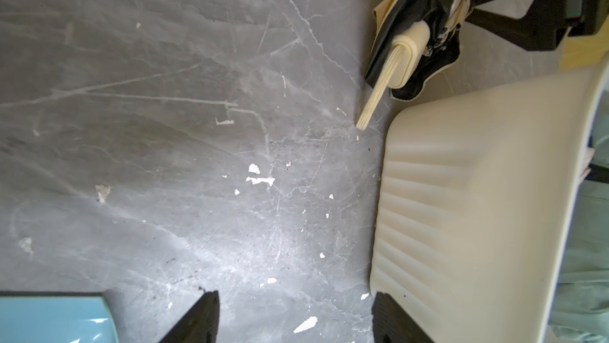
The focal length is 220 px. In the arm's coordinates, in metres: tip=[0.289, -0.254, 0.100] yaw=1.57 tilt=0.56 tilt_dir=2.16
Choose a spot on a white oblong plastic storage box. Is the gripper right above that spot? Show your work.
White oblong plastic storage box: at (485, 152)
Where the gripper would land: (237, 228)
Offset right in the image ≈ 0.140 m
Offset up in the image ≈ 0.056 m
Image right, in the arm's axes = (cos(yaw), sin(yaw)) = (cos(1.57), sin(1.57)) = (0.001, 1.000)
Image up, in the arm's axes = (-sin(yaw), cos(yaw)) = (-1.000, 0.001)
Move = offset right × image right + offset up × image up = 0.140 × (0.001, 1.000) + 0.056 × (-1.000, 0.001) = (-0.056, 0.140) m
Target = tip + move = (0.289, -0.254) + (-0.056, 0.140) = (0.233, -0.114) m
Distance to move = √((-0.056)² + 0.140²) = 0.151 m
Lined up (within 0.02 m)? 0.151 ≥ 0.02, so no
